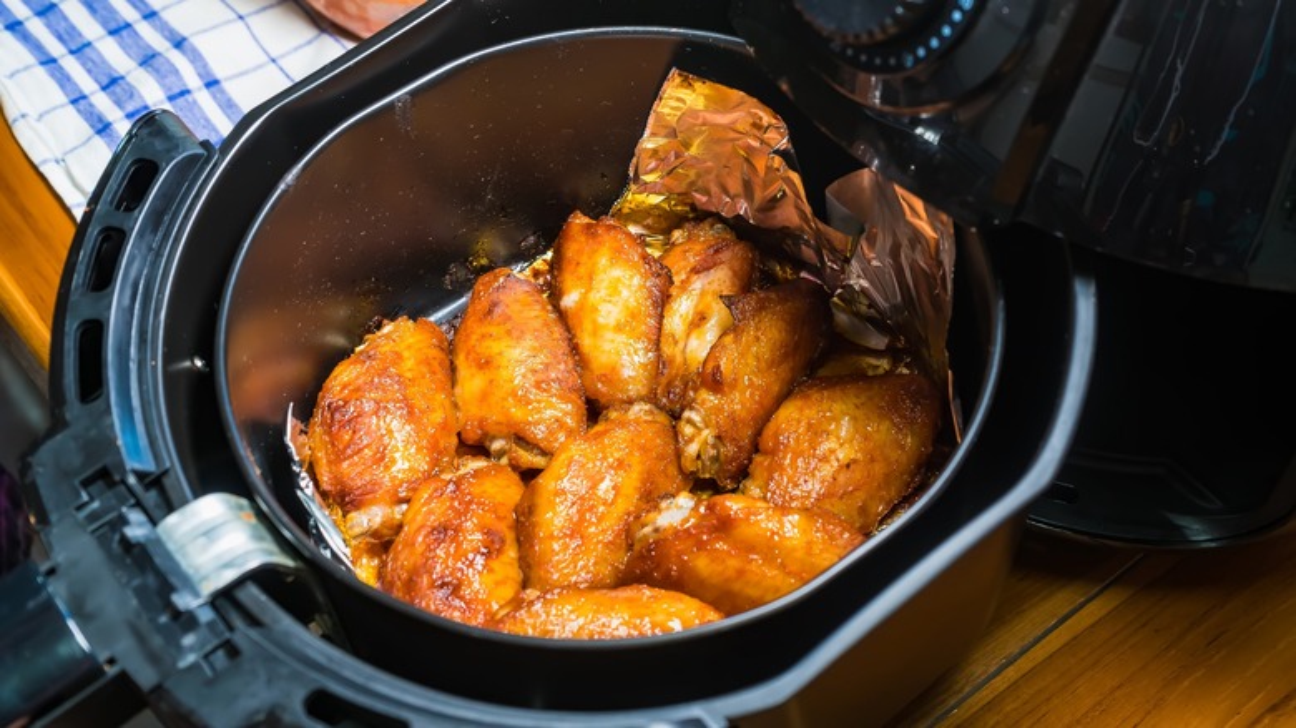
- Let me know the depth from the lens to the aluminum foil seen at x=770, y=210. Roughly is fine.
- approximately 21 in
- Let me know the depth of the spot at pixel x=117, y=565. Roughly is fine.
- approximately 16 in
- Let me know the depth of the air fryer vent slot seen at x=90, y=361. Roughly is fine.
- approximately 17 in
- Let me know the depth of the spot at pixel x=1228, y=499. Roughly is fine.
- approximately 19 in
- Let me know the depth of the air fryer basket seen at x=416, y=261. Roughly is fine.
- approximately 22 in
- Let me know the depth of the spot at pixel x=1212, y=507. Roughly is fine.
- approximately 19 in
